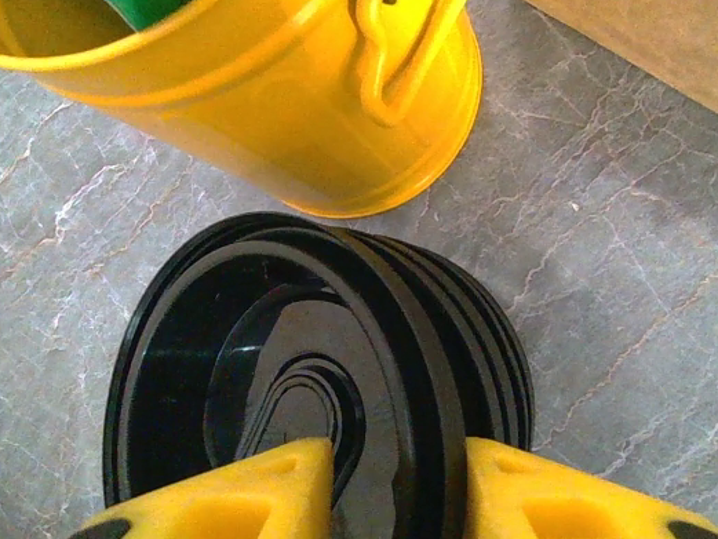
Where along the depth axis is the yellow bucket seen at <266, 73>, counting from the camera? 9.1 centimeters
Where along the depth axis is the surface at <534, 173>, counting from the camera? 16.7 centimeters
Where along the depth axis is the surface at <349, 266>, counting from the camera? 9.8 centimeters
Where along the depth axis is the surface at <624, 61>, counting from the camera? 16.0 centimeters
